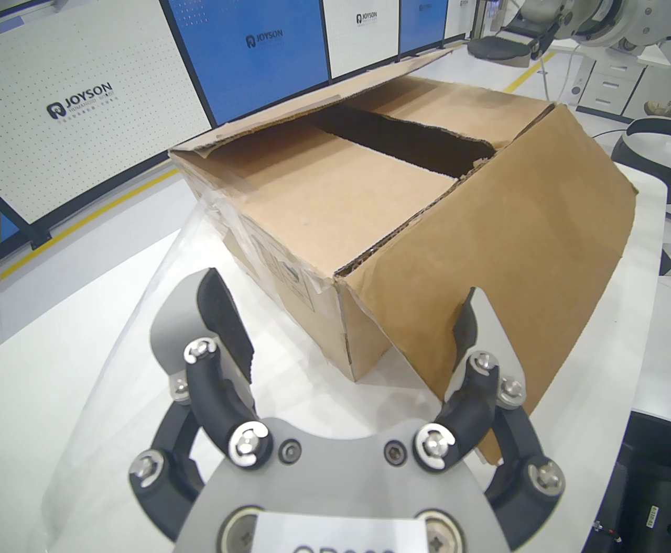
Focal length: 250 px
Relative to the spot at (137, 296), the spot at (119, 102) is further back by 1.22 meters.
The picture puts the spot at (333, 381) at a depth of 0.25 meters.
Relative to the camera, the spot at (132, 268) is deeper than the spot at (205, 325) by 0.29 meters.
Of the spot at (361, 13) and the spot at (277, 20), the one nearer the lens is the spot at (277, 20).
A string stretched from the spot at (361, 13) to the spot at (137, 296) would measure 3.80 meters.
